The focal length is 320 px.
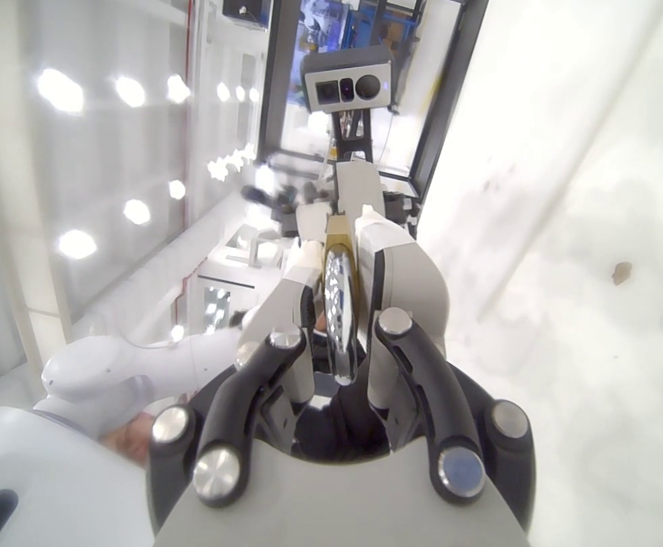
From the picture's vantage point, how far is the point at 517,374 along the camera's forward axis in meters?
0.251

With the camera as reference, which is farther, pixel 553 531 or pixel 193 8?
pixel 193 8

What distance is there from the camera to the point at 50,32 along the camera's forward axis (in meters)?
2.567

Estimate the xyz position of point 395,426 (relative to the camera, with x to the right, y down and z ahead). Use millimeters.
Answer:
(18, 42, 91)

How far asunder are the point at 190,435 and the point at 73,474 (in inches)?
14.80

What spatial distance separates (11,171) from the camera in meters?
2.612

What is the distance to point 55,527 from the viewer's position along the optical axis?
0.287 metres

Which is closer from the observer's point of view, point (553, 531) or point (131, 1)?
point (553, 531)

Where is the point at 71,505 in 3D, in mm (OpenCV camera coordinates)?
(-241, 216, 306)

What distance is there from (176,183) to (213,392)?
5459mm

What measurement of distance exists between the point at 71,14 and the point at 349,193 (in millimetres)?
4123

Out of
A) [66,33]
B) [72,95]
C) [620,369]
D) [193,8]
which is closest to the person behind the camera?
[620,369]

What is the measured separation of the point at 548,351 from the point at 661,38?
20.8cm

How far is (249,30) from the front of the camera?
4357 mm

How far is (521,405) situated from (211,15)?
18.469ft

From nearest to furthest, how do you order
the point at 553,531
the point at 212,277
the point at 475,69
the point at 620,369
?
the point at 620,369 → the point at 553,531 → the point at 475,69 → the point at 212,277

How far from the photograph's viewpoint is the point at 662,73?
15.5 cm

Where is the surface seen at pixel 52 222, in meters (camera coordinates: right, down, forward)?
(-2.704, -0.495, 3.159)

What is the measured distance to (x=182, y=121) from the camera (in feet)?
15.070

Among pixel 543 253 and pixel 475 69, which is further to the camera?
pixel 475 69

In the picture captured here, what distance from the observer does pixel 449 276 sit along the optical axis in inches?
16.24

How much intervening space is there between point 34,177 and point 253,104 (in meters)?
3.547

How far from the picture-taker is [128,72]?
3.494 metres
